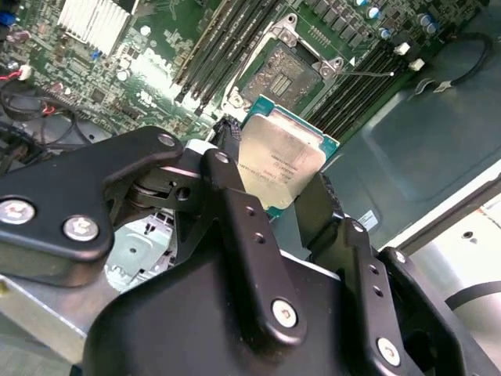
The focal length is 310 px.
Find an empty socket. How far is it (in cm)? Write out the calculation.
Pixel: (283, 69)
Endpoints: (260, 67), (305, 107)
Apparent size = sqrt((305 - 260)**2 + (107 - 67)**2) = 60 px
Actual size ~ 5.6 cm
Distance from the camera = focal length * actual size / apparent size = 310 * 5.6 / 60 = 28.9 cm
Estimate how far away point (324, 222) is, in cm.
13.2
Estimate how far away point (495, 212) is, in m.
0.391
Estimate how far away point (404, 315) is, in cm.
10.3
